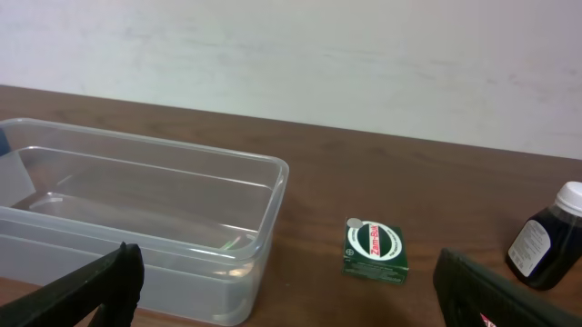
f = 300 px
Input: does the green Zam-Buk box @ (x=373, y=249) fall within 130 mm of gripper tips
Return JSON.
Output: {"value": false}
Input: would 90 mm of forward travel leave the gripper short of the white cap
Return JSON.
Output: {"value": true}
Input: In the left-right direction, how far is the white cap from the fingers, in millimetres? Return JSON. Positive means right.
Output: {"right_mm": 256}
